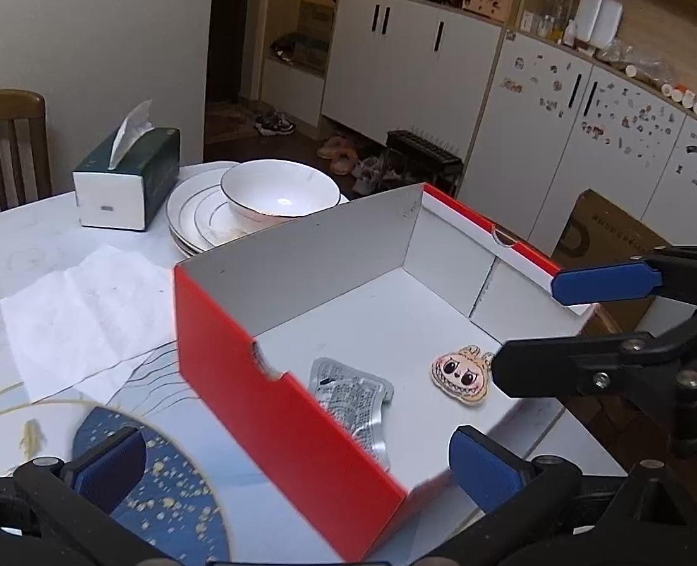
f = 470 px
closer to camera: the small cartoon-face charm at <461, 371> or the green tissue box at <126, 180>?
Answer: the small cartoon-face charm
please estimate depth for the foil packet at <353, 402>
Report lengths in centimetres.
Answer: approximately 34.8 cm
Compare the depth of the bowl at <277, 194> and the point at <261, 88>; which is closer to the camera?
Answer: the bowl at <277, 194>
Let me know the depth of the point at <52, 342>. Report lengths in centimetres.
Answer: approximately 34.8 cm
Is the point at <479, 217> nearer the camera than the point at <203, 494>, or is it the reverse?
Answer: the point at <203, 494>
